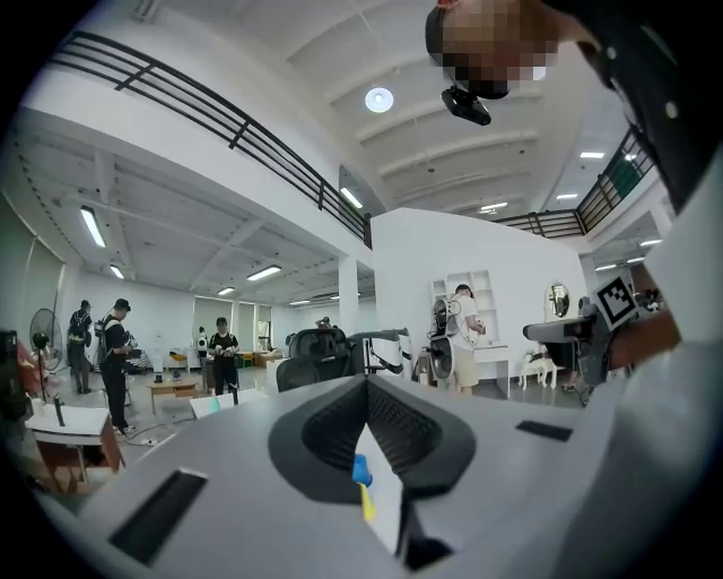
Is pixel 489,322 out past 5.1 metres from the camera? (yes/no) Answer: No.
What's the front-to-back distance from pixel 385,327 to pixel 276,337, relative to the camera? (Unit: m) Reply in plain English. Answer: 1.76 metres behind.
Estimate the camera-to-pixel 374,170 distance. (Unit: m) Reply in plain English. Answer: Looks like 4.69 metres.
